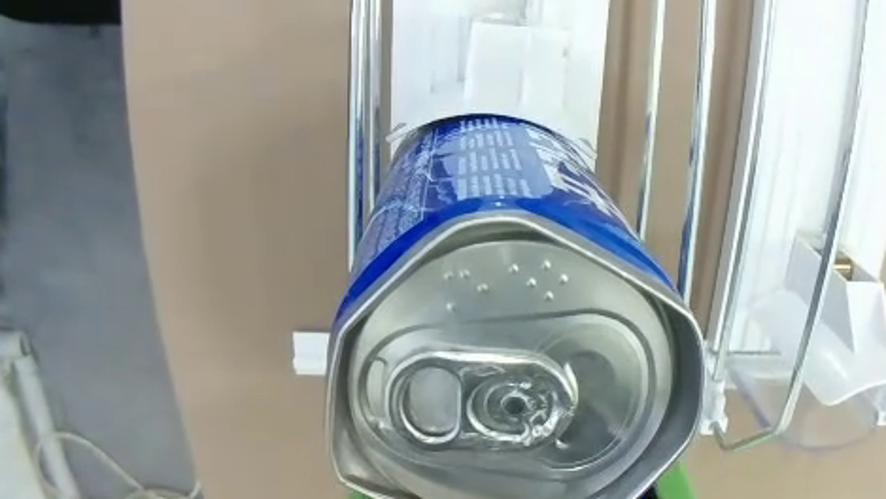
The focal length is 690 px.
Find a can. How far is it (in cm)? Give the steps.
Pixel: (514, 354)
Endpoints: (352, 277), (702, 399)
Apparent size = √((702 - 352)² + (399 - 277)²) = 371 px
Actual size ≈ 5.0 cm
Depth = focal length × actual size / apparent size = 690 × 5.0 / 371 = 9.3 cm
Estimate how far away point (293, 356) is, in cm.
24.6
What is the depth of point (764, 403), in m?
0.24
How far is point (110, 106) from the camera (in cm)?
107.5
